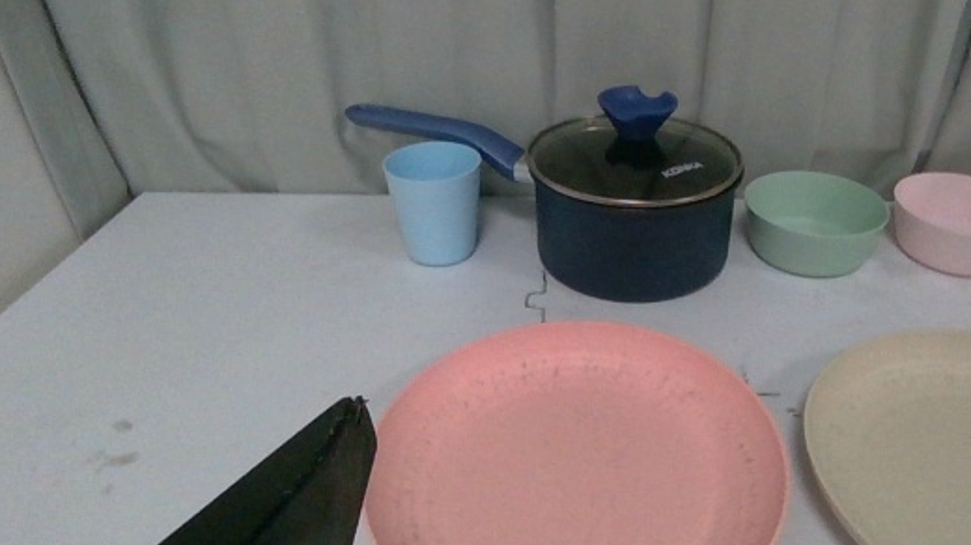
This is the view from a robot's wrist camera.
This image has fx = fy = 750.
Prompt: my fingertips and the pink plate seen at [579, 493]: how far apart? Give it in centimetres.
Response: 33.2 centimetres

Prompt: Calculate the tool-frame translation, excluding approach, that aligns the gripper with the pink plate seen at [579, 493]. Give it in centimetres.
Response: 1.6 centimetres left, then 25.5 centimetres down

